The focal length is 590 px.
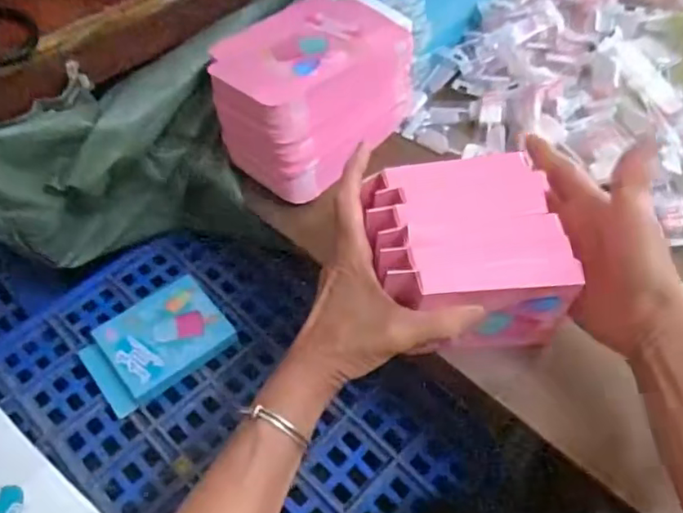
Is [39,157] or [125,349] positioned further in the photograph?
[125,349]

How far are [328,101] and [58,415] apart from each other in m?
0.353

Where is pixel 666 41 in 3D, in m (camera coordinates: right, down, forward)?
(0.314, -0.208, 0.572)

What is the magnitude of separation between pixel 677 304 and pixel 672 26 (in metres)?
0.363

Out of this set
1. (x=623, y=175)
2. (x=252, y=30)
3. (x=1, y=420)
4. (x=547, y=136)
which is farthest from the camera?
(x=547, y=136)

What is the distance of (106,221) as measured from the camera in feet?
1.817

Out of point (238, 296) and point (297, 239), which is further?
point (238, 296)

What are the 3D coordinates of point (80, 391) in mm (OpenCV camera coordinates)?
(-231, 120, 523)

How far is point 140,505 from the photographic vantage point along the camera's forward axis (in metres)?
0.475

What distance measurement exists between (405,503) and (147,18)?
1.485 ft

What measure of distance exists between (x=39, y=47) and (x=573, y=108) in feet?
1.488

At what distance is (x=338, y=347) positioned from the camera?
0.370 meters

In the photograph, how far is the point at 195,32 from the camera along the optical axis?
0.520 meters

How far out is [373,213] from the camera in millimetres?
392

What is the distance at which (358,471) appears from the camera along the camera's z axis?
0.491m

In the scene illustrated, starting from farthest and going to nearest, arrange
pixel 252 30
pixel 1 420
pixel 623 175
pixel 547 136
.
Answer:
pixel 547 136 > pixel 252 30 > pixel 1 420 > pixel 623 175

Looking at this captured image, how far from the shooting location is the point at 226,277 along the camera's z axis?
606 mm

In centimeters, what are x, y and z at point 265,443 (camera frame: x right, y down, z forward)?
(-4.4, 11.0, 34.6)

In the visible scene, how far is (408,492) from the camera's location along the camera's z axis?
490mm

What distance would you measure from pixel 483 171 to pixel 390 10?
7.73 inches

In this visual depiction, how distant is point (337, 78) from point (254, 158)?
9.4cm

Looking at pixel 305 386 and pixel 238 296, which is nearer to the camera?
pixel 305 386

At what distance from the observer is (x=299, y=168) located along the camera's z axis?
462 mm
